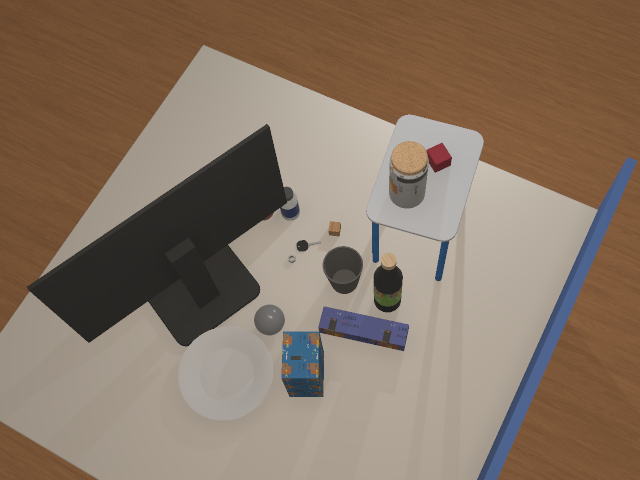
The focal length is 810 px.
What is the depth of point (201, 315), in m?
1.785
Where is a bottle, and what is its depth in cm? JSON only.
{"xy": [290, 206], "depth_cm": 181.1}
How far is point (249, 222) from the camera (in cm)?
168.9
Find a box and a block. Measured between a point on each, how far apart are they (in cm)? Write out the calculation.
Box: at (303, 364), depth ≈ 157.4 cm
Block: at (439, 157), depth ≈ 158.2 cm
Offset in the image plane ≈ 48.4 cm
Depth offset = 158.2 - 157.4 = 0.8 cm
Distance = √(offset in the image plane² + depth offset²) = √(48.4² + 0.8²) = 48.4 cm
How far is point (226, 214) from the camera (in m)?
1.597
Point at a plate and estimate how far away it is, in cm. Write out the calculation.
Location: (225, 373)
Edge pixels: (178, 373), (272, 373)
Apparent size = 272 - 178 = 94 px
Physical size ≈ 20.2 cm
Distance from the camera = focal length × physical size / apparent size = 810 × 20.2 / 94 = 174.1 cm
